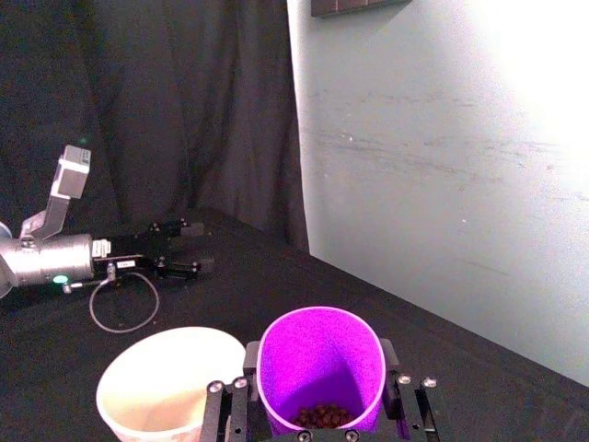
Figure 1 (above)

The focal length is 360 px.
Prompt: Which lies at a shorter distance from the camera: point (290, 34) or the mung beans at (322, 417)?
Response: the mung beans at (322, 417)

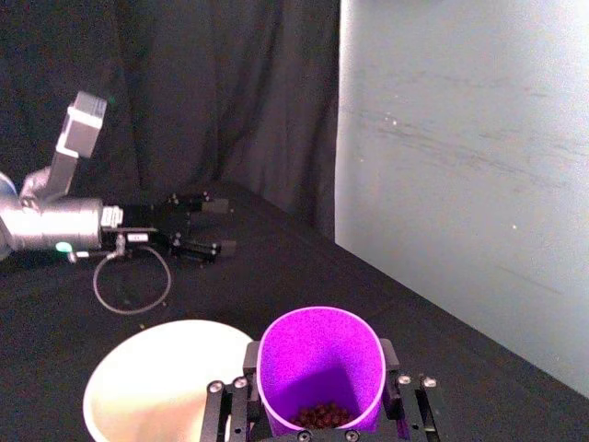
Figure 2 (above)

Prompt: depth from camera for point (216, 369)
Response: 33.8 cm

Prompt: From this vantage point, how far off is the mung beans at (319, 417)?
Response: 17.1 cm

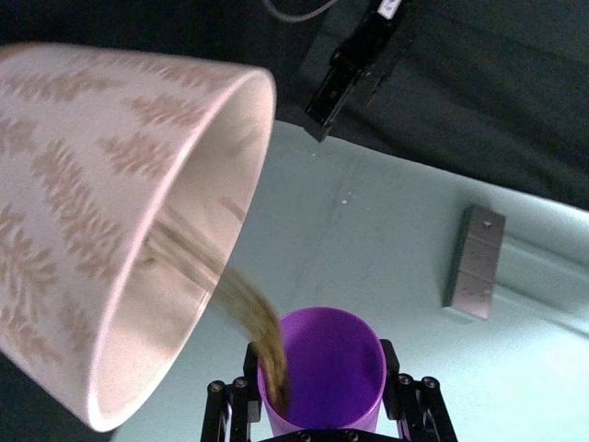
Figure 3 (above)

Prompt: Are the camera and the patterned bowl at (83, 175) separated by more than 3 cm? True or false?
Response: true

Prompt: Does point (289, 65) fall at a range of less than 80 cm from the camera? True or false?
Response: true

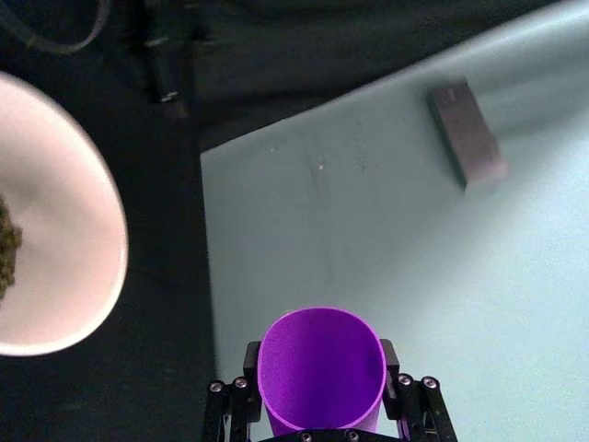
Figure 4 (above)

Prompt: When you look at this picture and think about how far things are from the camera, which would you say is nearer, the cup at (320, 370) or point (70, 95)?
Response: the cup at (320, 370)

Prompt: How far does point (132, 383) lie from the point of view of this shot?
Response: 32.0 cm

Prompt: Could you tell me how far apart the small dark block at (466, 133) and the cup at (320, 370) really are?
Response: 76.6 cm

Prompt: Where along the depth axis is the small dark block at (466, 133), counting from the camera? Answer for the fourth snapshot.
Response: 79.0 cm

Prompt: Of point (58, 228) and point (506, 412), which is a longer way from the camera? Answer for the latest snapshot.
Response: point (506, 412)

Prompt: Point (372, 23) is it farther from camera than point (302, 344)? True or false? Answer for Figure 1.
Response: true

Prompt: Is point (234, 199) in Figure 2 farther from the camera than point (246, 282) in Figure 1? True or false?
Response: true

